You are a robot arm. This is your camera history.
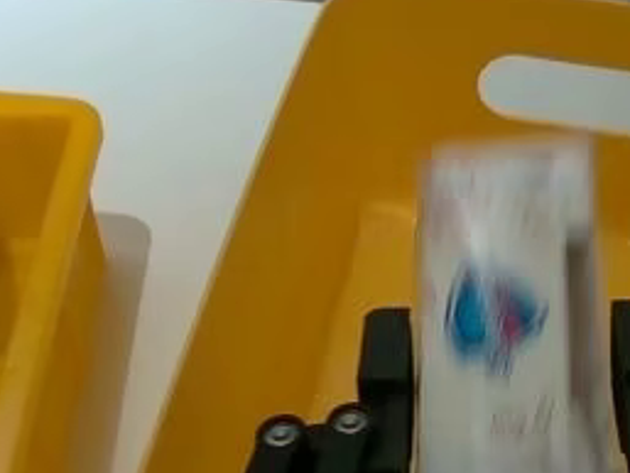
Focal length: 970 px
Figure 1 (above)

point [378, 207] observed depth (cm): 43
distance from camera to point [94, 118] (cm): 37
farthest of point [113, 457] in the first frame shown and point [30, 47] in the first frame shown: point [30, 47] in the first frame shown
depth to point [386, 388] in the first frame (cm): 16
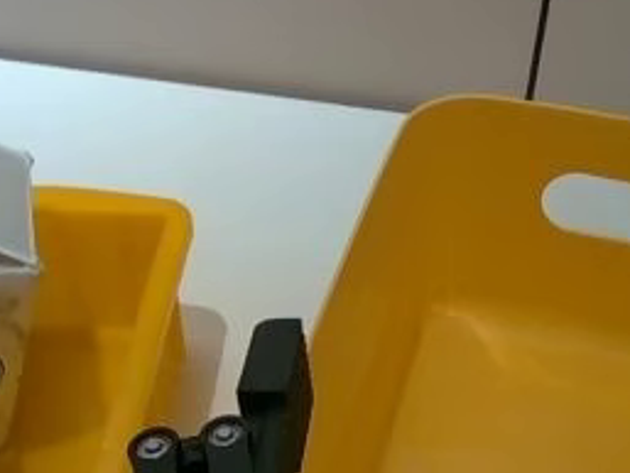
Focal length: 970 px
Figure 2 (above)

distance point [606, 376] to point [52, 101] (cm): 34
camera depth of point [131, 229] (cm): 41
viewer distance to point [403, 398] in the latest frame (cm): 41
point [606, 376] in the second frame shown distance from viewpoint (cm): 42
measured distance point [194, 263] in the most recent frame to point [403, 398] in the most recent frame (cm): 13
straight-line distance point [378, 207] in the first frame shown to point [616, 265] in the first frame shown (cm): 11
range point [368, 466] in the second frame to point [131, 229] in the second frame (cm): 14
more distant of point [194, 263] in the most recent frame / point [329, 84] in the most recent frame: point [329, 84] in the most recent frame
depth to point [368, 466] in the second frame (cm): 38
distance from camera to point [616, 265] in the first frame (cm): 41
